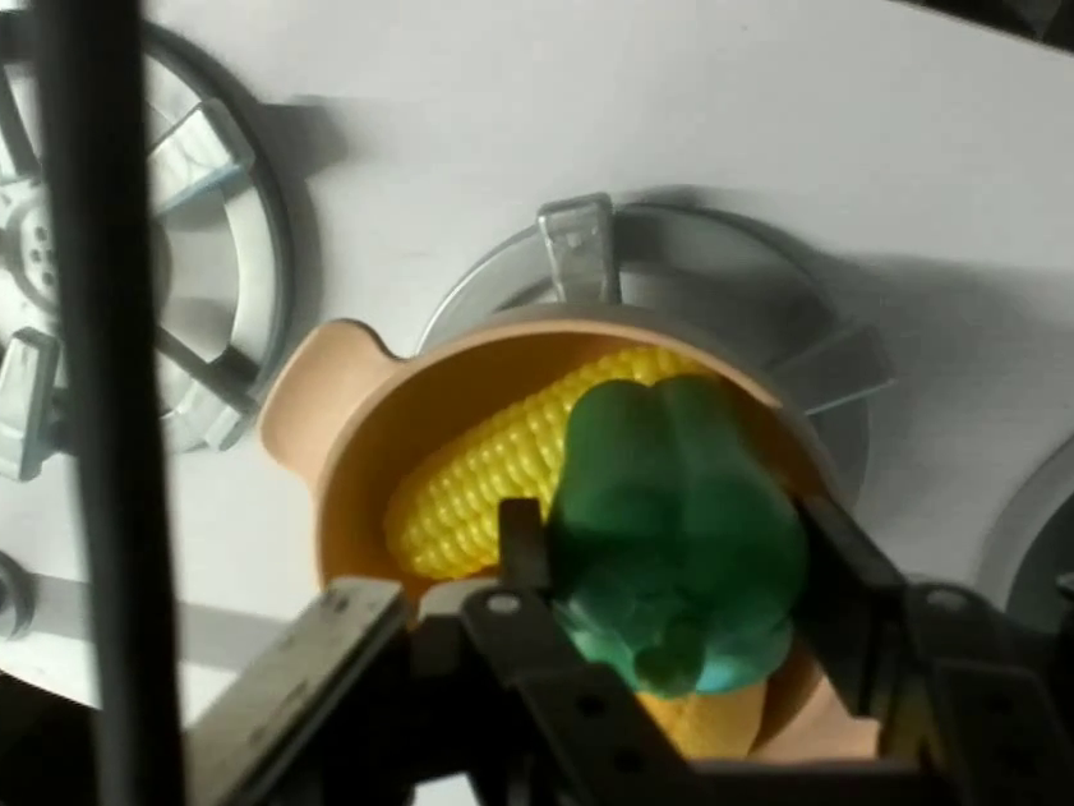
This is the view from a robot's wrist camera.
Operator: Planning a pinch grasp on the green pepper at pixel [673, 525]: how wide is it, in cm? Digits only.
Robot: 4.1
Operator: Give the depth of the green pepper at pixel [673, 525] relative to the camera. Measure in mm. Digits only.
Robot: 150
